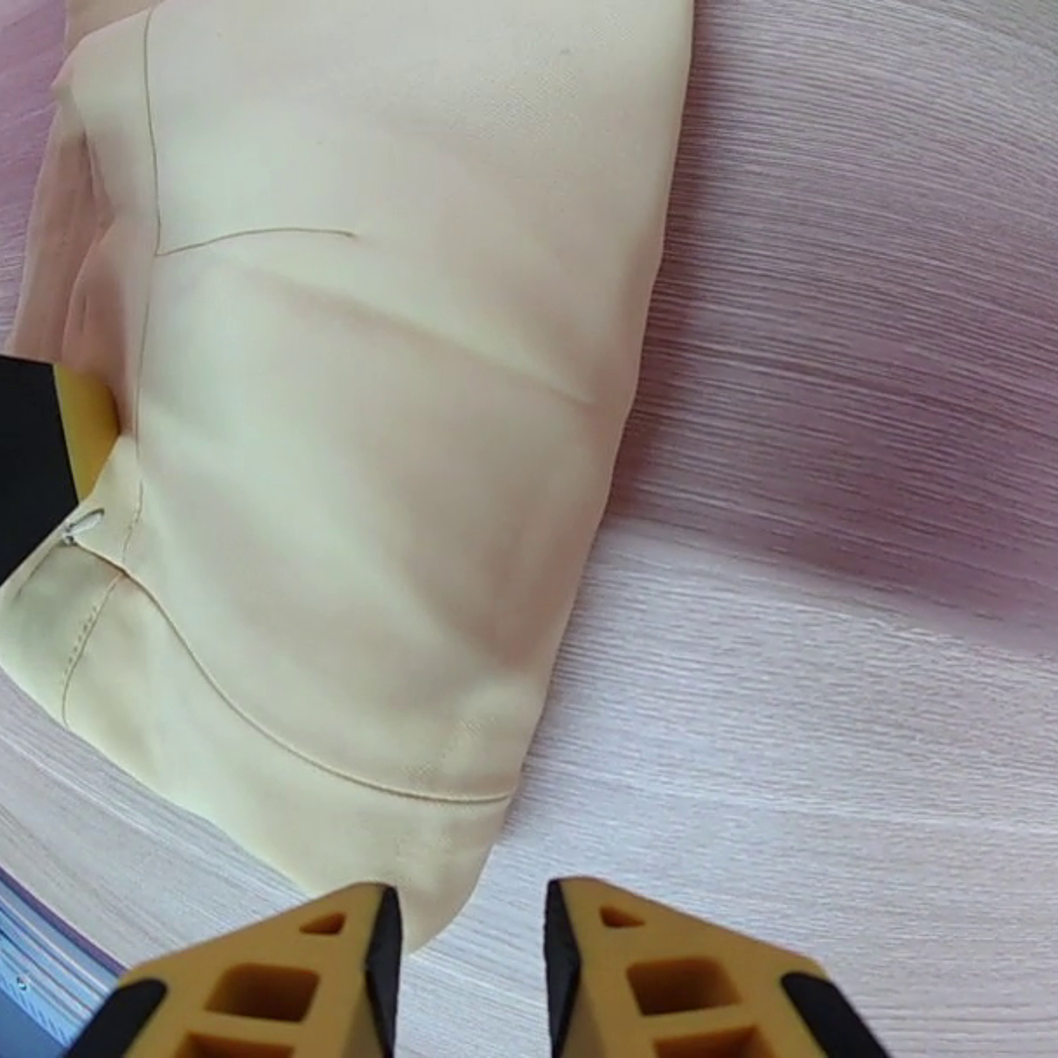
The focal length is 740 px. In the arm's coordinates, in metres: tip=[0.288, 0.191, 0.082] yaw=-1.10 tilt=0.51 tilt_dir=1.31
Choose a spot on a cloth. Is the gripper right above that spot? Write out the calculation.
Cloth: at (369, 435)
Where the gripper would land: (607, 723)
Error right in the picture ~ -0.043 m
Error up in the picture ~ 0.062 m
Picture right, in the arm's axes = (cos(yaw), sin(yaw)) = (cos(-1.10), sin(-1.10)) = (0.454, -0.891)
Picture up, in the arm's axes = (-sin(yaw), cos(yaw)) = (0.891, 0.454)
Move = error right * picture right + error up * picture up = -0.043 * (0.454, -0.891) + 0.062 * (0.891, 0.454) = (0.036, 0.066) m
Target = tip + move = (0.288, 0.191) + (0.036, 0.066) = (0.324, 0.257) m
Length of the move = sqrt(0.036**2 + 0.066**2) = 0.075 m
Lined up (within 0.02 m)? 0.075 >= 0.02, so no
